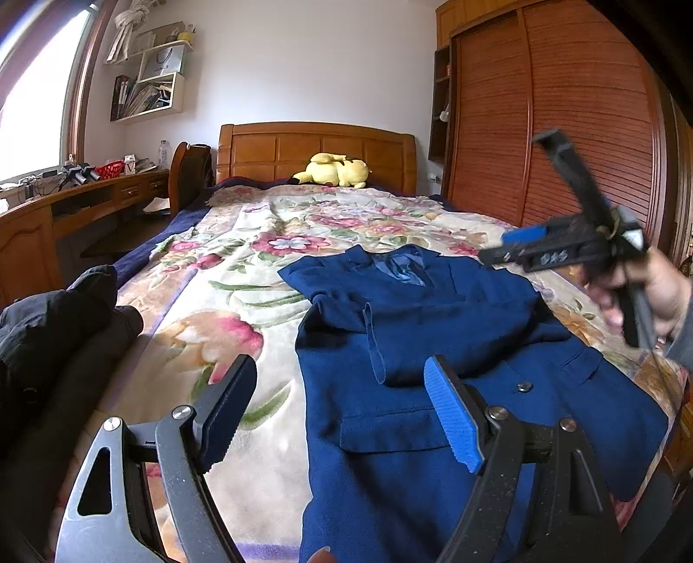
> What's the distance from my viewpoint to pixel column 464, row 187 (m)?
approx. 1.411 m
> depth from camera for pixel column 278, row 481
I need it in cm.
approx. 16.1 cm
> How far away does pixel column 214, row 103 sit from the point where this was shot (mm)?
approx. 1356 mm
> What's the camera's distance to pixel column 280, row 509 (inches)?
approx. 5.5 in
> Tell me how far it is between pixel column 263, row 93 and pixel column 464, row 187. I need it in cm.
approx. 146.2 cm
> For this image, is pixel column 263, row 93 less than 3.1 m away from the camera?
yes
